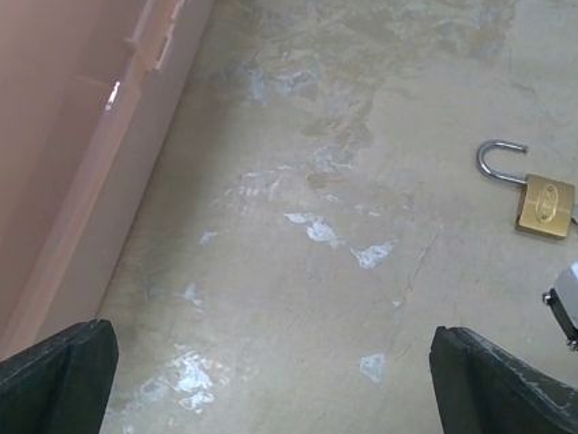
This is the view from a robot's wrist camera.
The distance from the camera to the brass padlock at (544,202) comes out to 37cm.
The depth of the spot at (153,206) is 39cm.
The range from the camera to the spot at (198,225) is 39cm.
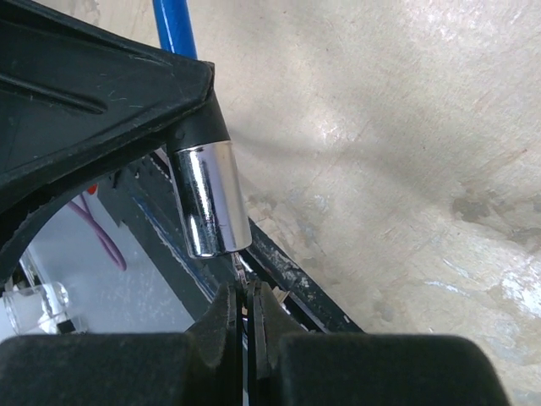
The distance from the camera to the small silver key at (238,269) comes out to 14cm.
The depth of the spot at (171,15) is 13cm.
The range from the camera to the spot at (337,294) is 24cm.
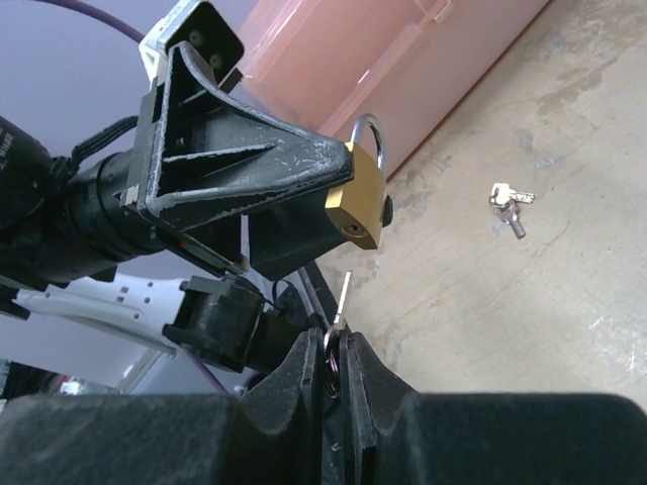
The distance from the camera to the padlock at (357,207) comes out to 17cm.
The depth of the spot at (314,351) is 11cm.
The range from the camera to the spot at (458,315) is 37cm.
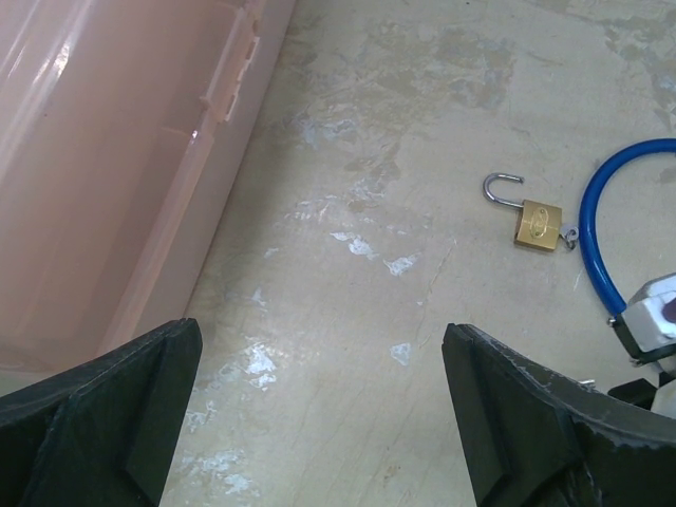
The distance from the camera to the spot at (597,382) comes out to 34cm.
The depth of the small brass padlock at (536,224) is 36cm.
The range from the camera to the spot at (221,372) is 35cm.
